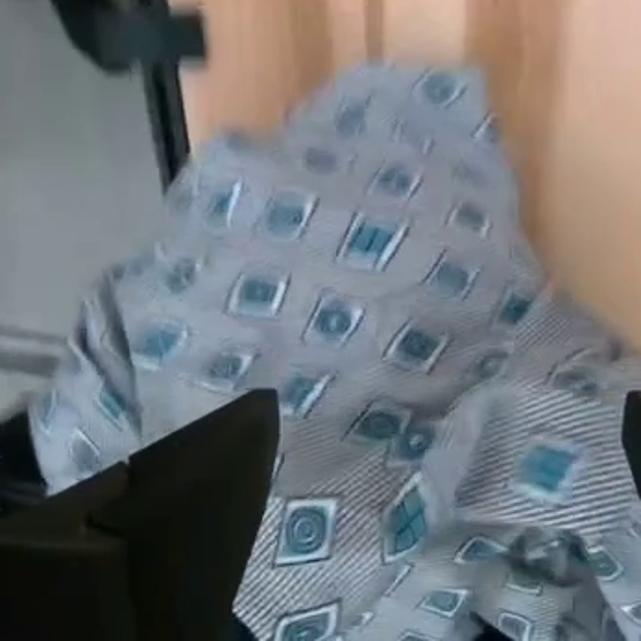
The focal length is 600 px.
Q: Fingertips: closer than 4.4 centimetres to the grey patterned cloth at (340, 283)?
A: no
